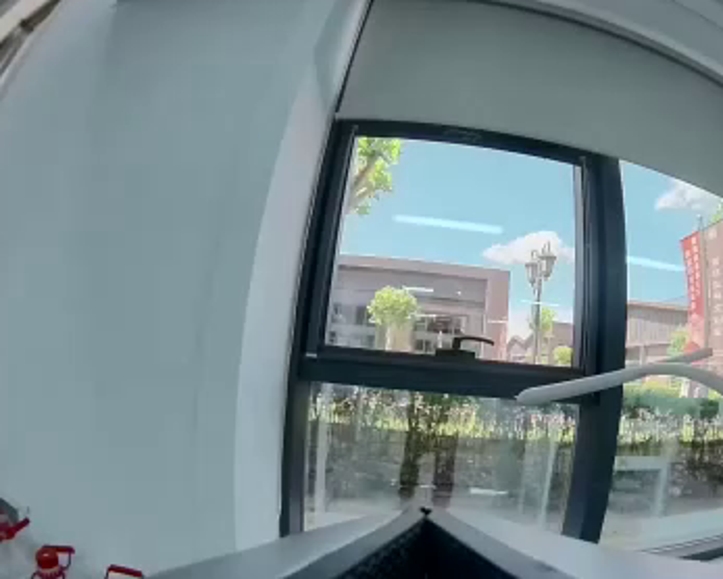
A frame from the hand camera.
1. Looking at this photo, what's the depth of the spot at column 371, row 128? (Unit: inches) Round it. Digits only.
38
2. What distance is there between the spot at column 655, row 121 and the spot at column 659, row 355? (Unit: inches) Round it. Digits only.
32
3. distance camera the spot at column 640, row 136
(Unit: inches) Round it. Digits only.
30
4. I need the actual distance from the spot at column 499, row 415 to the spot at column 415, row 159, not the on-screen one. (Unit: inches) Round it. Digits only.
32
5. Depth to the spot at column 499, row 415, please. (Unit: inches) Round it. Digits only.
30
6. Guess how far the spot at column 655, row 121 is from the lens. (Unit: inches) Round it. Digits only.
31
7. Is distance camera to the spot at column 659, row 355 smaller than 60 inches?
Yes.
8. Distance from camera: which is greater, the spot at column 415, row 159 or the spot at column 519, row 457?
spot at column 415, row 159
